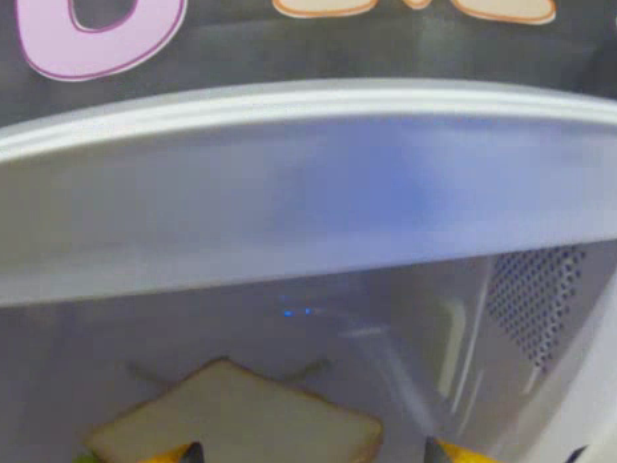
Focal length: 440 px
Prompt: I'd like the distance from the camera to the open microwave @ (279, 224).
Response: roughly 0.070 metres

Prompt: At what distance from the camera does the surface at (107, 228) appear?
Response: roughly 0.066 metres

Prompt: How much further from the camera does the surface at (37, 80) appear to be than the surface at (265, 228)?
Response: roughly 0.359 metres

Prompt: Could you estimate how far the surface at (455, 63) is from the camera?
Response: roughly 0.451 metres

Prompt: Distance of the surface at (184, 162) from the lens?
Response: roughly 0.063 metres

Prompt: camera to the surface at (255, 462) distance pls
Response: roughly 0.167 metres

Prompt: Let me know the depth of the surface at (613, 349).
Response: roughly 0.105 metres

Prompt: how far is the open microwave @ (279, 224) from the surface at (613, 349) in real life
Response: roughly 0.116 metres

